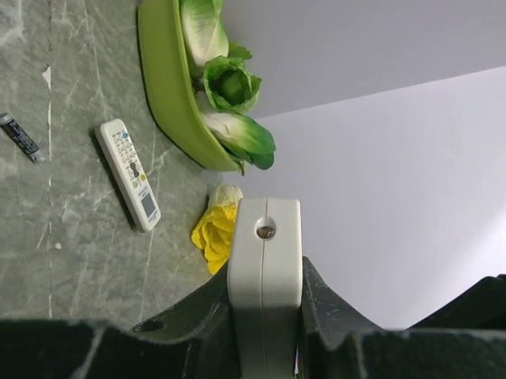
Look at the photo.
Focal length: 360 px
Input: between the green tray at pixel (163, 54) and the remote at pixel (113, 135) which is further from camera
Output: green tray
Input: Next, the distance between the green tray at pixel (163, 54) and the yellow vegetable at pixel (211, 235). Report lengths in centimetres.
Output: 31.2
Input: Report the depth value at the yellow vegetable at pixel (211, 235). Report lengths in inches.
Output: 26.1
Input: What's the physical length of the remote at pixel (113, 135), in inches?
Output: 5.1
